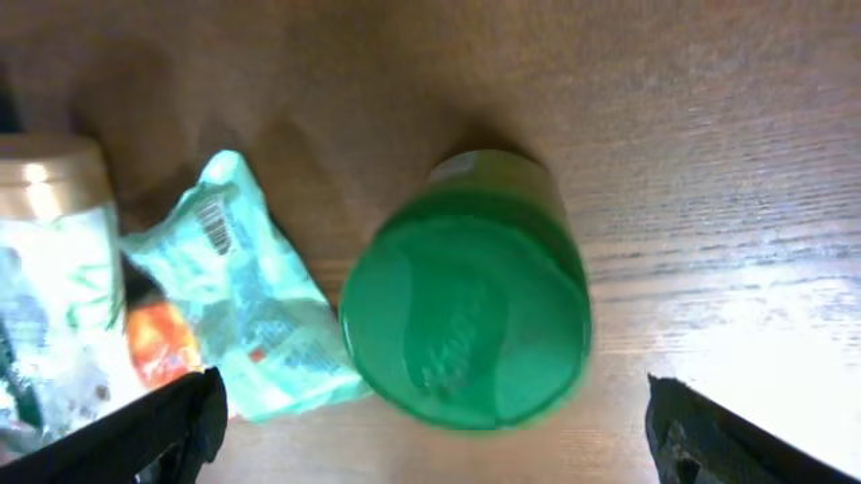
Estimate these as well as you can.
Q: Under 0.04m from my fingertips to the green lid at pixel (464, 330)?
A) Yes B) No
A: A
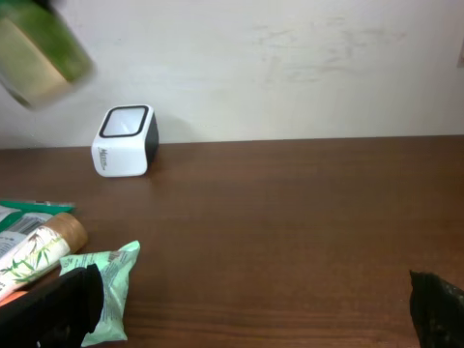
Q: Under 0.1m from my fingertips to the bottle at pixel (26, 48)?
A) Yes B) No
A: B
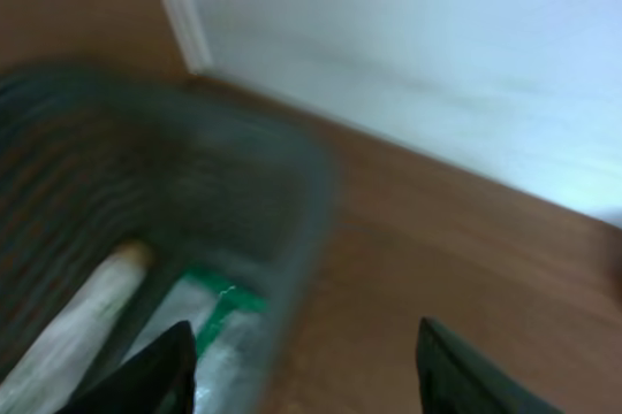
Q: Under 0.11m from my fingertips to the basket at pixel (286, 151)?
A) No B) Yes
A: A
